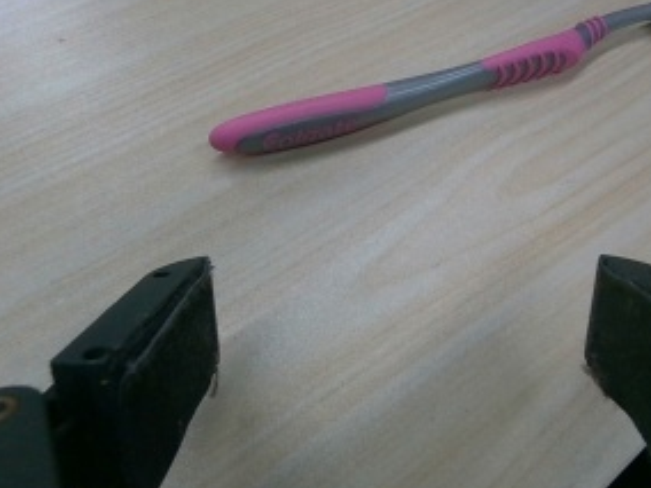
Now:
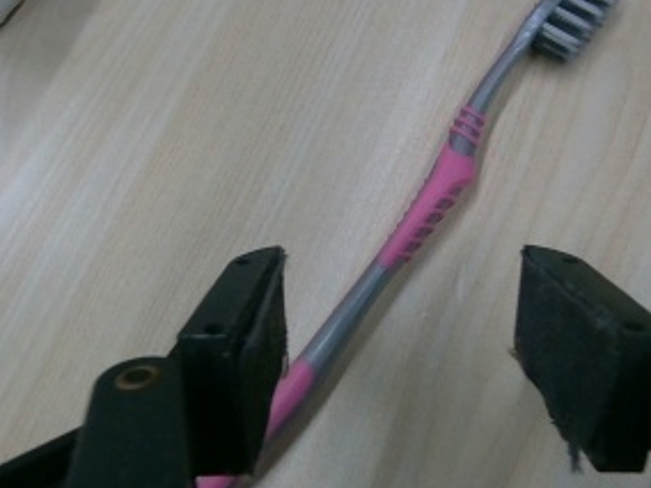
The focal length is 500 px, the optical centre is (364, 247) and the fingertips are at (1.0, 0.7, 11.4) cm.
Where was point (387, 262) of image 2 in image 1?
[488, 67]
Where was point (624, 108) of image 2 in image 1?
out of view
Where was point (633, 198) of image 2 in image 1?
out of view
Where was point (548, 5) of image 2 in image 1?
out of view
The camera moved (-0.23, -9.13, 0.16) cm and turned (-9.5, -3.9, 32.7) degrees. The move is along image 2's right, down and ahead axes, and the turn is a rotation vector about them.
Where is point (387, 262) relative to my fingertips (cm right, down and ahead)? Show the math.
Match in image 1: (488, 67)
Lens distortion: small
Corrected for the turn = (488, 67) rotated by (9.5, 3.9, -32.7) degrees = (381, -86)
Parallax in y = -86 - 262 = -348 px
Pixels from centre = -86 - 247 = -333 px
Depth = (focal length * move down - pixels from centre * move ahead) / parallax = (500 * (-9.13) - (-333) * 0.16) / (-348) = (-4565 - (-53.28)) / (-348) = -4511.72 / (-348) = 13.0 cm
Right of the camera = (x - centre x) * depth / focal length = (387 - 364) * 13.0 / 500 = 0.6 cm
Down from the camera = (y - centre y) * depth / focal length = (262 - 247) * 13.0 / 500 = 0.4 cm
From the fingertips = (right, down, depth) - fingertips = (0.6, 0.4, 13.0) - (1.0, 0.7, 11.4) = (-0.4, -0.3, 1.6) cm
Between the fingers? no
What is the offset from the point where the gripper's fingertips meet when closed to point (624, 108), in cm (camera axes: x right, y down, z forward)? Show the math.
Match in image 1: out of view, so can't triangulate
Depth: about 13.8 cm
Right of the camera = (x - centre x) * depth / focal length = (624 - 364) * 13.8 / 500 = 7.2 cm
Down from the camera = (y - centre y) * depth / focal length = (108 - 247) * 13.8 / 500 = -3.8 cm
From the fingertips = (right, down, depth) - fingertips = (7.2, -3.8, 13.8) - (1.0, 0.7, 11.4) = (6.2, -4.5, 2.4) cm
Between the fingers? no
